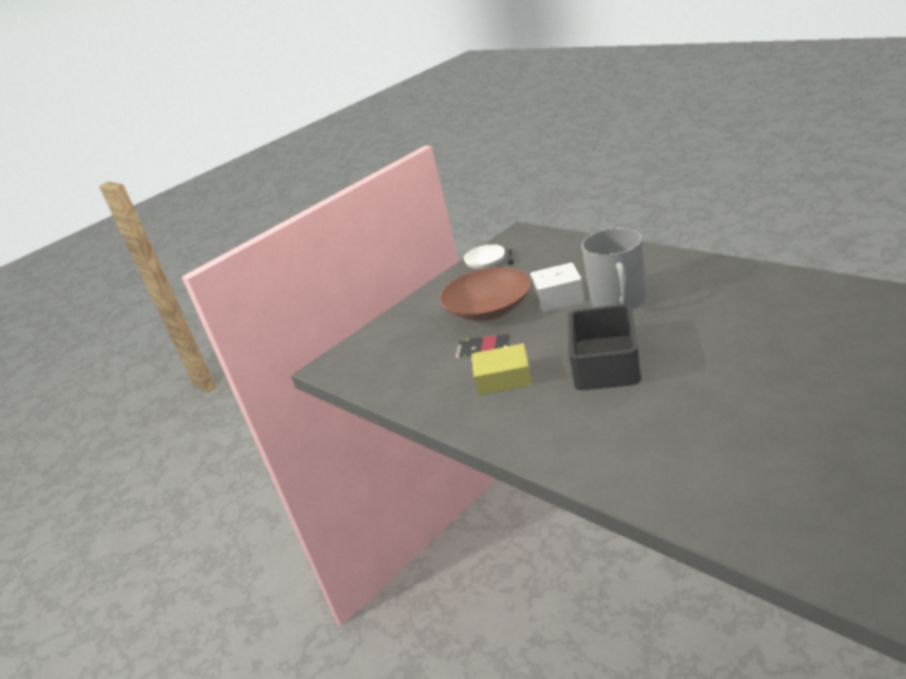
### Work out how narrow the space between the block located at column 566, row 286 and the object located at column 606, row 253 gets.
1.0cm

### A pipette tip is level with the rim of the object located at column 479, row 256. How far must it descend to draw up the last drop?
1.5cm

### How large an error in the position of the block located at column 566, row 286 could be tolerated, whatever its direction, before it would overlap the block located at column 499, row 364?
14.9cm

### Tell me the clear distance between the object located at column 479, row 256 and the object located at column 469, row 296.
7.7cm

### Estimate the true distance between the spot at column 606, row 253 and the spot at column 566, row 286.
8.9cm

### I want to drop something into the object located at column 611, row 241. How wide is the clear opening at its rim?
9.2cm

